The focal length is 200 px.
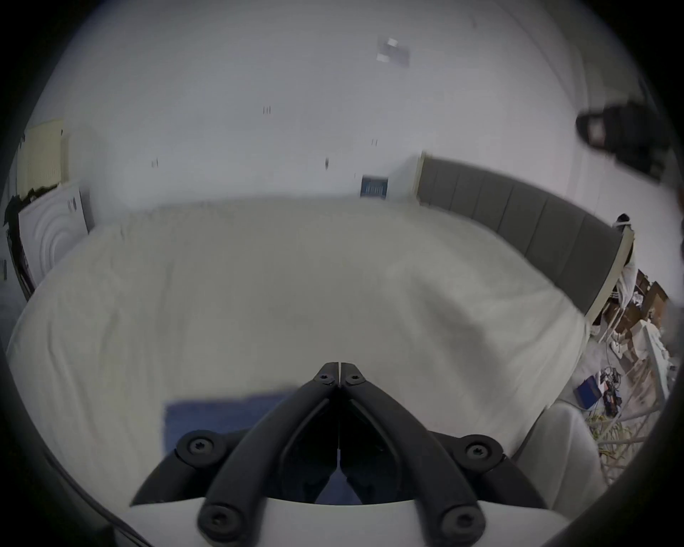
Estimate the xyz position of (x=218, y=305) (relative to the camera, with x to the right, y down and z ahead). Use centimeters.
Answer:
(-21.2, 5.2, 30.4)

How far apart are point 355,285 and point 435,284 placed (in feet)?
0.63

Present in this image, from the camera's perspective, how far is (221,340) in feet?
0.82

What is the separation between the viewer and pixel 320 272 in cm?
41.9

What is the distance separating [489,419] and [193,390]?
0.40m

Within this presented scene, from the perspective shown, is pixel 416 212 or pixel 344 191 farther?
pixel 344 191

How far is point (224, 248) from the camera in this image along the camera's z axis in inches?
17.95

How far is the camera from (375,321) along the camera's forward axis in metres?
0.33

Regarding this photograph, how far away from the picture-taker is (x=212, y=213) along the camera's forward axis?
67.9 centimetres

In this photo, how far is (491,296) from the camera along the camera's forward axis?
0.41 meters

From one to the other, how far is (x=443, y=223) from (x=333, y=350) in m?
0.78

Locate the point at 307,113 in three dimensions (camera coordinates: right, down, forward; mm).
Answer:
(-179, -838, 831)

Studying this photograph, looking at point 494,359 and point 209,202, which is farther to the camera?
point 209,202

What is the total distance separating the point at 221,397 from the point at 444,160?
4.161 feet

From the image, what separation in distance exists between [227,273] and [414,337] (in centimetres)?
37.7

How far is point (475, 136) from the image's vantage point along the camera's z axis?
112.2 cm

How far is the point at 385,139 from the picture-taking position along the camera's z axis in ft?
3.35

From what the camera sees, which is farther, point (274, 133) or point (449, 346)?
point (274, 133)

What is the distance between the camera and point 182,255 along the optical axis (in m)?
0.41

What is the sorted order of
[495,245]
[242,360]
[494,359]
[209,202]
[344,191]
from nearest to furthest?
[242,360]
[494,359]
[495,245]
[209,202]
[344,191]

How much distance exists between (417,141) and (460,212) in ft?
1.99

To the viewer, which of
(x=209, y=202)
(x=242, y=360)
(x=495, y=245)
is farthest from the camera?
(x=209, y=202)

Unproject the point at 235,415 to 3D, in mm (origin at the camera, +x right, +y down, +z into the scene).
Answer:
(-120, 158, 171)
